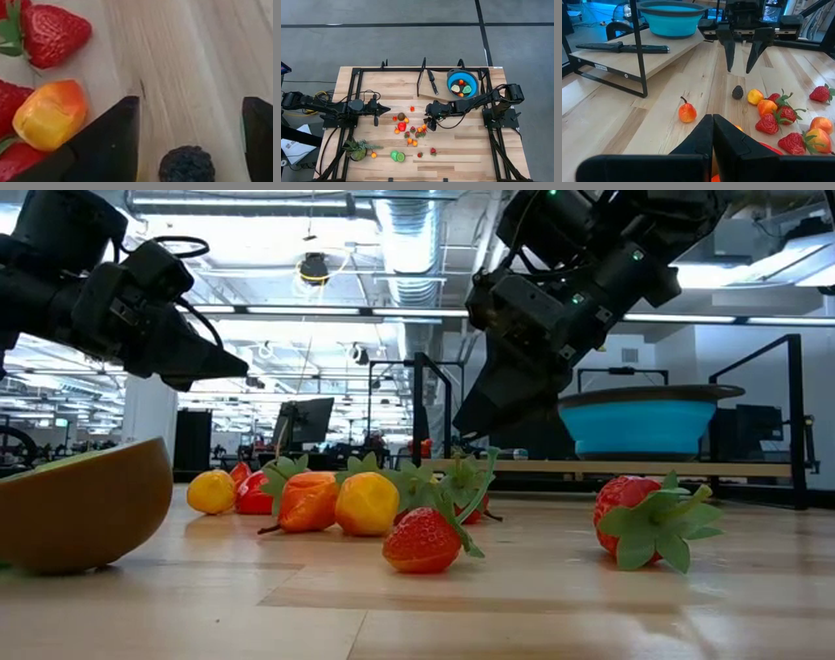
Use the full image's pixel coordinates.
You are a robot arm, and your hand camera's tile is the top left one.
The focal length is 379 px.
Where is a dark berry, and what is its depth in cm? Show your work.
Location: (188, 174)
Endpoints: (159, 174), (215, 174)
Size in the image = 215 - 159 = 56 px
Actual size ≈ 2.2 cm
Distance from the camera = focal length · actual size / size in the image = 379 · 2.2 / 56 = 14.9 cm
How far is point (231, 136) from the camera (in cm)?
16.6
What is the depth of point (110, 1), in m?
0.20
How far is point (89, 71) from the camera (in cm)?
19.2
